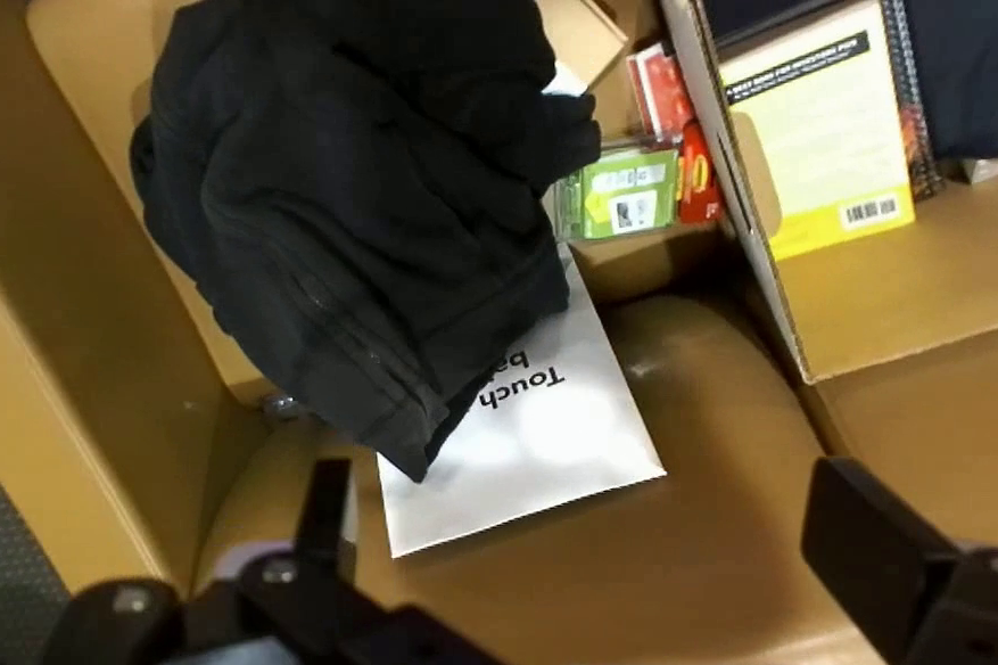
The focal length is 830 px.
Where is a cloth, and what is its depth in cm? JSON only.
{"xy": [369, 205], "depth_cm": 63.9}
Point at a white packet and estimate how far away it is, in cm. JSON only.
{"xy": [528, 456], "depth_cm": 69.6}
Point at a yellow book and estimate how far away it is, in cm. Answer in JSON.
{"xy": [824, 137], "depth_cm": 72.3}
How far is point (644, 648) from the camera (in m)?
0.544
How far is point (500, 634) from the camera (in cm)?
59.3
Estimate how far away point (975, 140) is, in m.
0.720
